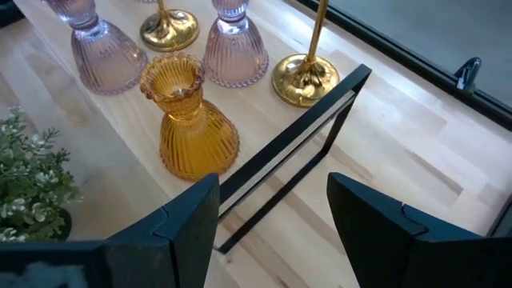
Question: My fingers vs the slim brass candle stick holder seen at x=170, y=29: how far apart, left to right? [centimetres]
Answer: About 10.3 centimetres left.

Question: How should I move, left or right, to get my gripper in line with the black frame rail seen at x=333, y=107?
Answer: Easy: right.

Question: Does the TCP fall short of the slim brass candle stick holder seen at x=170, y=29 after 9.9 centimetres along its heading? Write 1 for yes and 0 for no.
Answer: 1

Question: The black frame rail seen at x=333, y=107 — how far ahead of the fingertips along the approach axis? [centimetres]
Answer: Approximately 12.9 centimetres.

